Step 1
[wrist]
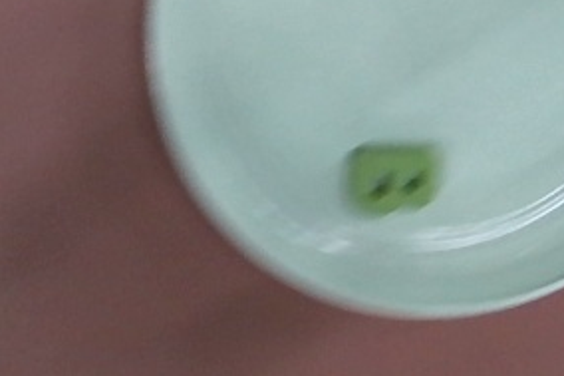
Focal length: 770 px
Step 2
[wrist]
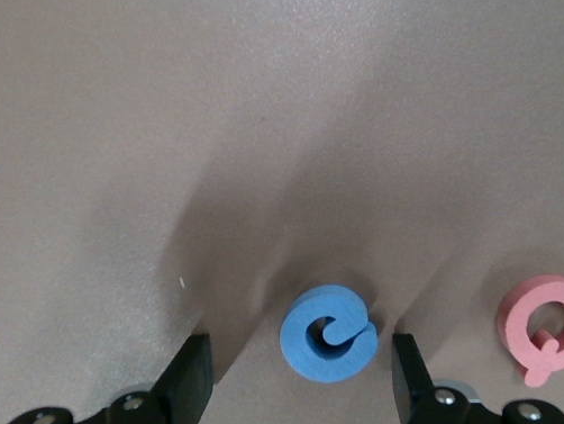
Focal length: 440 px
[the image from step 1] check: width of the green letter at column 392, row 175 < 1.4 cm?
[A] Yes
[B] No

B

